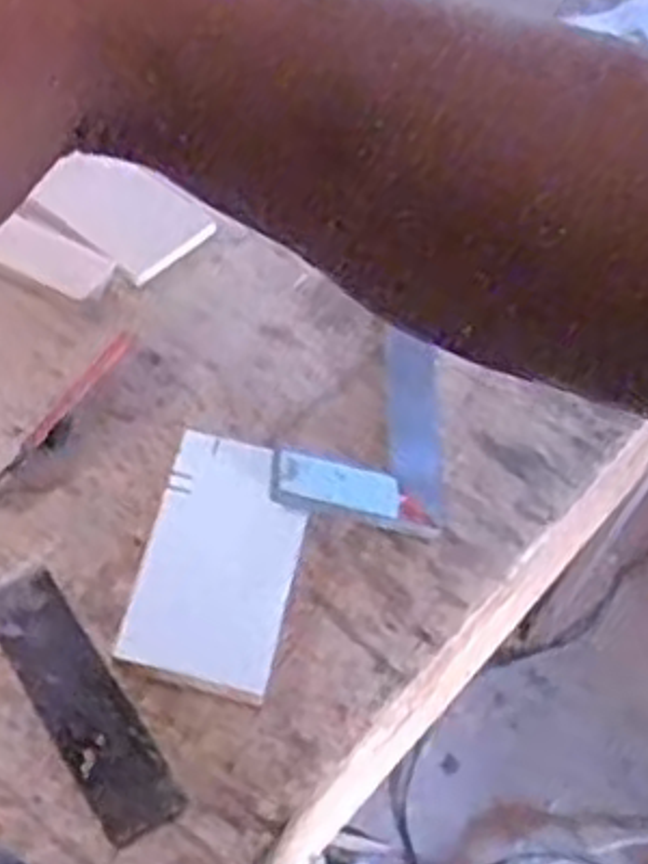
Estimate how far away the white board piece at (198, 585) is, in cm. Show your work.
Endpoints: (252, 445), (182, 685)
True size ≈ 16.9 cm
Apparent size = √((252 - 182)² + (685 - 445)²) = 250 px
Focal length ≈ 1240 px
Distance = focal length × true size / apparent size = 1240 × 16.9 / 250 = 83.8 cm
